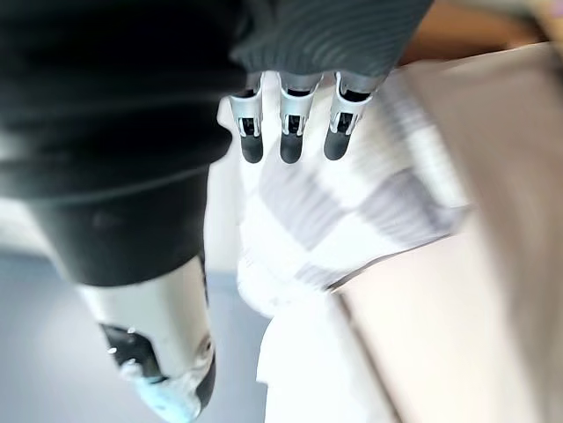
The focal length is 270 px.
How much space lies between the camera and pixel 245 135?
0.520 feet

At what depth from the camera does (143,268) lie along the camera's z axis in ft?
0.224

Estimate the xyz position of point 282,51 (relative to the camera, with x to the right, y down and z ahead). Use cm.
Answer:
(0.2, -4.0, 6.2)

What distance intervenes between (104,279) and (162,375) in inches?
1.60

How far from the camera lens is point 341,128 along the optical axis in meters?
0.149

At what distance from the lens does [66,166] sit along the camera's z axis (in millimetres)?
49

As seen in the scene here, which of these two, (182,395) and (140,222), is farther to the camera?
(182,395)

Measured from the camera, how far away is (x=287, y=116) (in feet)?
0.501

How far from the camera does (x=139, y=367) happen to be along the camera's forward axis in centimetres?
8.1

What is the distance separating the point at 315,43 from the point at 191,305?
78mm

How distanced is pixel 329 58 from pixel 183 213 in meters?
0.054

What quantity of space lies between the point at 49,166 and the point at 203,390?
0.280ft

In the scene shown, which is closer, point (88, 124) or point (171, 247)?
point (88, 124)

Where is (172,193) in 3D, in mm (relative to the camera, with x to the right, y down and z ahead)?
(-24, -7, 62)

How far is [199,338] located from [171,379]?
1.5cm

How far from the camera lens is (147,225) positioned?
6.3 cm

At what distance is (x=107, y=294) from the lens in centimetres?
7.0

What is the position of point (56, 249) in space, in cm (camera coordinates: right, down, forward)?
(-5.1, 0.6, 6.1)

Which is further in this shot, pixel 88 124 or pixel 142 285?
pixel 142 285

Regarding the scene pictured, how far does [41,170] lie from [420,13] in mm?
86

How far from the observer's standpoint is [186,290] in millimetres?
79
